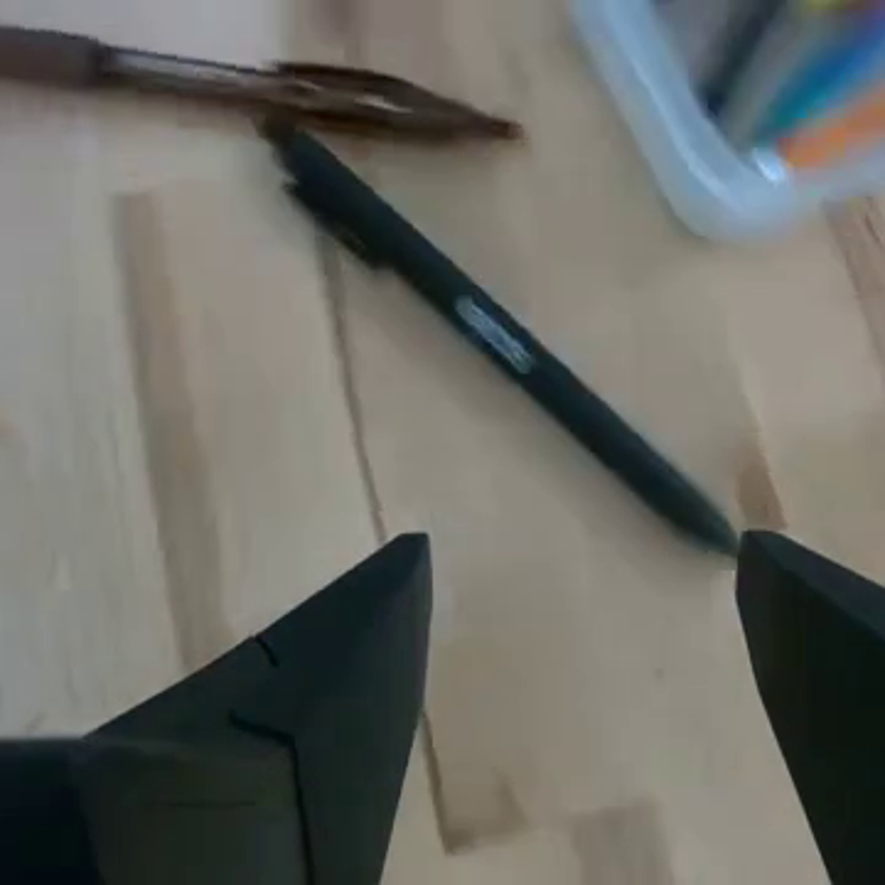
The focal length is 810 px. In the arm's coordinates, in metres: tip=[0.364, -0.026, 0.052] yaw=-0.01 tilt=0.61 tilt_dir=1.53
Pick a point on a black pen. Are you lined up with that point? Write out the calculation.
Black pen: pixel (352, 212)
Spot straight below the gripper: (570, 601)
Gap right in the image ≈ -0.049 m
Gap up in the image ≈ 0.084 m
Image right, in the arm's axes = (cos(yaw), sin(yaw)) = (cos(-0.01), sin(-0.01)) = (1.000, -0.010)
Image up, in the arm's axes = (-sin(yaw), cos(yaw)) = (0.010, 1.000)
Move = gap right × image right + gap up × image up = -0.049 × (1.000, -0.010) + 0.084 × (0.010, 1.000) = (-0.048, 0.084) m
Target = tip + move = (0.364, -0.026) + (-0.048, 0.084) = (0.316, 0.058) m
Length of the move = √((-0.048)² + 0.084²) = 0.097 m
Lined up (within 0.02 m)? 0.097 ≥ 0.02, so no
